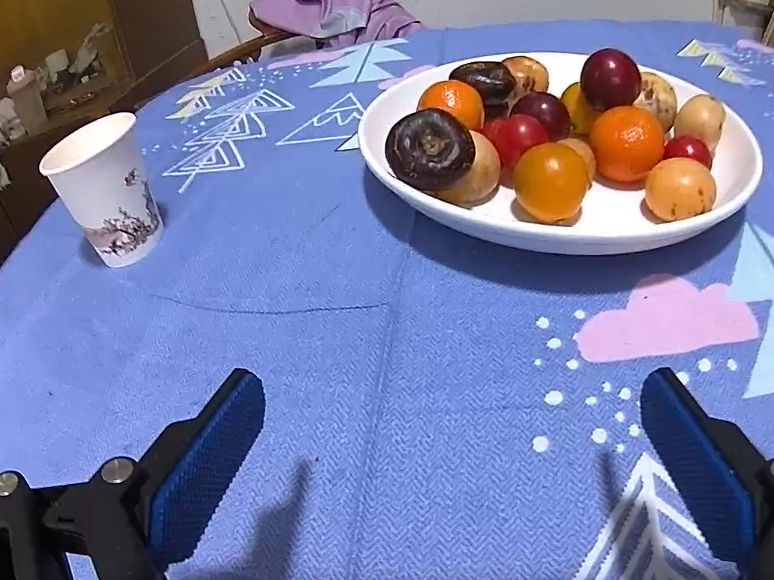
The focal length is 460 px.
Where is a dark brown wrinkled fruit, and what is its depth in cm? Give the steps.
Position in the image: (430, 148)
Edges: (397, 121), (460, 178)
Span in pixels = sqrt((460 - 397)^2 + (178 - 121)^2) = 85 px
Actual span ≈ 4.2 cm
Depth = focal length * actual span / span in pixels = 460 * 4.2 / 85 = 22.7 cm
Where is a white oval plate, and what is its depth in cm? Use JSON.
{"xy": [608, 231], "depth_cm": 18.0}
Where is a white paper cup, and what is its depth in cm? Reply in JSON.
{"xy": [105, 190], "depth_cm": 21.5}
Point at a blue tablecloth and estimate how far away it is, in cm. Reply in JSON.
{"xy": [383, 351], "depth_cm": 19.0}
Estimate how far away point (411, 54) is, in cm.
47.7
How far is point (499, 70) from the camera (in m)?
0.30
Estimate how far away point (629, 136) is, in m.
0.24
